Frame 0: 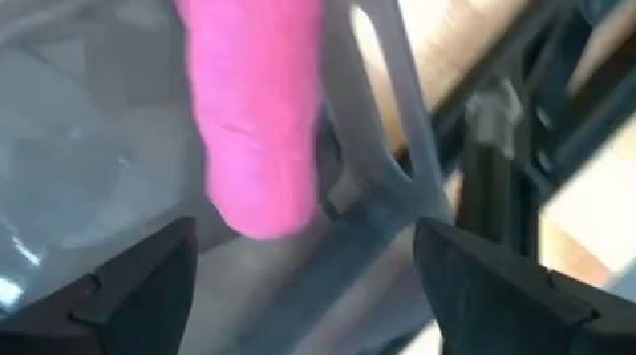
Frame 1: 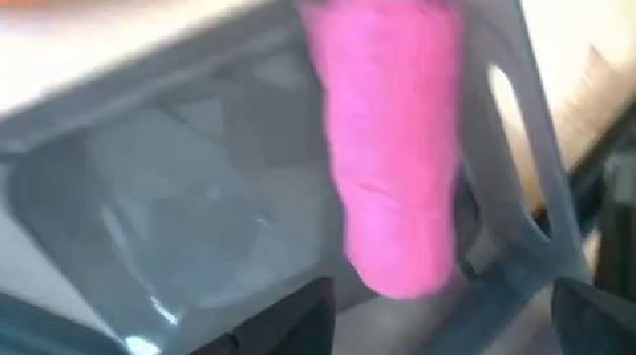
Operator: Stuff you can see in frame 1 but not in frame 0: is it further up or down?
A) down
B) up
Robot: B)
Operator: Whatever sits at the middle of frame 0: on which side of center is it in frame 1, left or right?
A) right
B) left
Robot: A)
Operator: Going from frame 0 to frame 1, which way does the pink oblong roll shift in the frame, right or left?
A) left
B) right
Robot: B)
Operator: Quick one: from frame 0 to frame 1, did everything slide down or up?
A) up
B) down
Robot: B)
